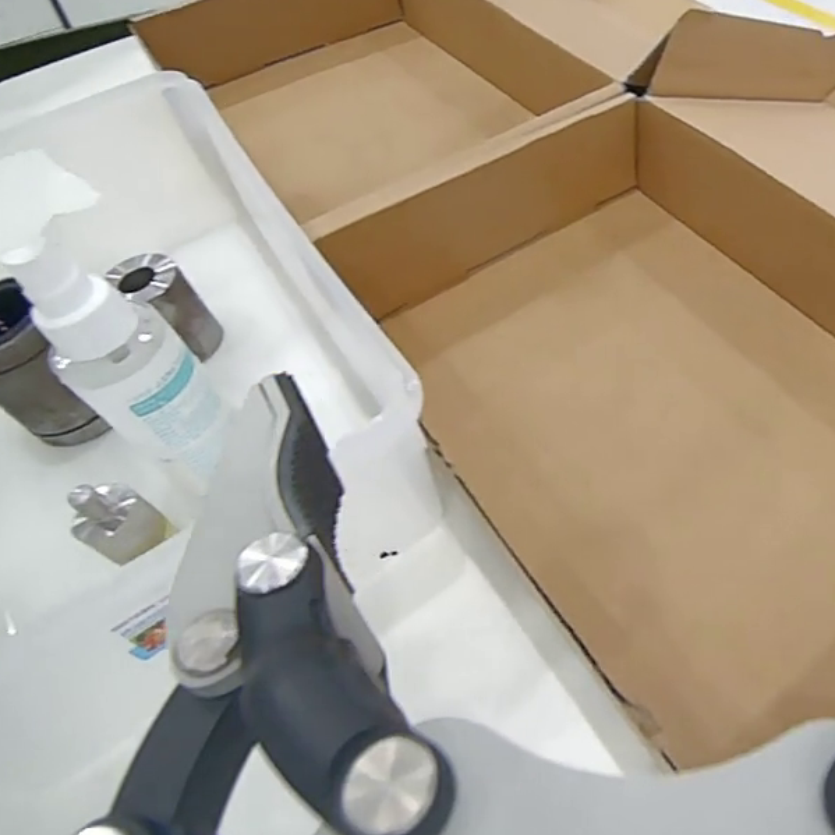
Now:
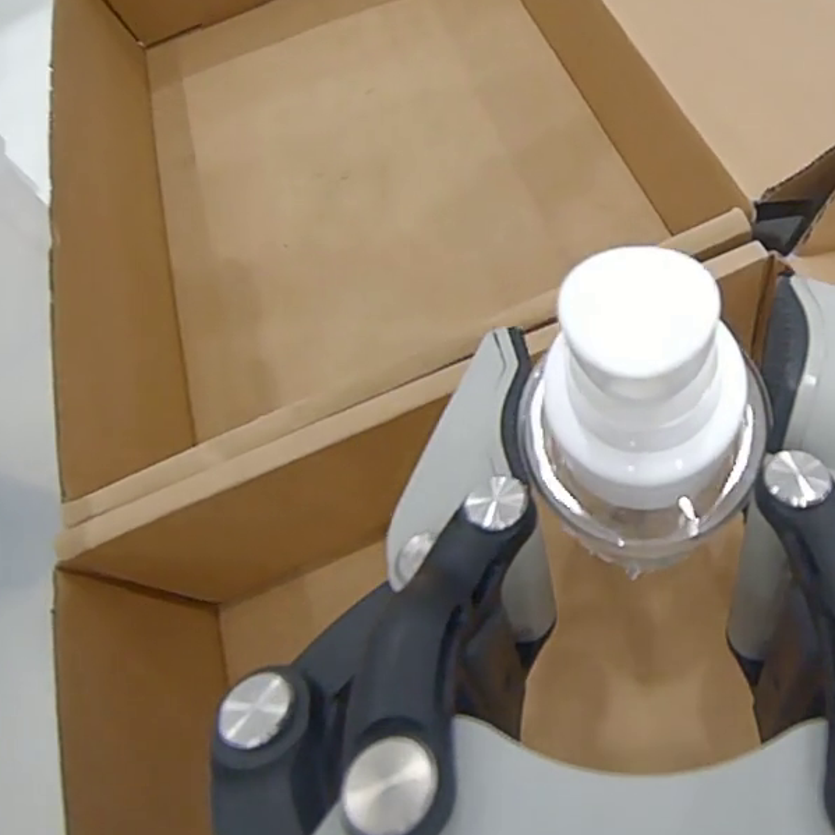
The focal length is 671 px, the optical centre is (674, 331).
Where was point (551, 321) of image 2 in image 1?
[537, 130]
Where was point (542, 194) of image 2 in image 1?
[493, 136]
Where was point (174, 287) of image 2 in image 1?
hidden
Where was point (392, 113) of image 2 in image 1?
[380, 112]
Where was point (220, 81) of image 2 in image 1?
[245, 111]
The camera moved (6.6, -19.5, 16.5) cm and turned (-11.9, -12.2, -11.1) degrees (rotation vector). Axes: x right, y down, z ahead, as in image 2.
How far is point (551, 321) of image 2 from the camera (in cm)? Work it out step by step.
Same point in image 1: (537, 130)
Lens distortion: small
Without the rotation = (537, 130) rotated by (11.9, 12.2, 11.1) degrees = (734, -41)
Disparity in y = -41 − 321 = -362 px
Pixels from centre = -41 − 331 = -372 px
Depth = (focal length × move down − pixels from centre × move ahead) ÷ disparity = (671 × (-19.5) − (-372) × 16.5) ÷ (-362) = (-13084.5 − (-6138)) ÷ (-362) = -6946.5 ÷ (-362) = 19.2 cm
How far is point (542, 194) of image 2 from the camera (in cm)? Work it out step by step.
Same point in image 1: (493, 136)
Lens distortion: small
Without the rotation = (493, 136) rotated by (11.9, 12.2, 11.1) degrees = (687, -39)
Disparity in y = -39 − 194 = -233 px
Pixels from centre = -39 − 331 = -370 px
Depth = (focal length × move down − pixels from centre × move ahead) ÷ disparity = (671 × (-19.5) − (-370) × 16.5) ÷ (-233) = (-13084.5 − (-6105)) ÷ (-233) = -6979.5 ÷ (-233) = 30.0 cm
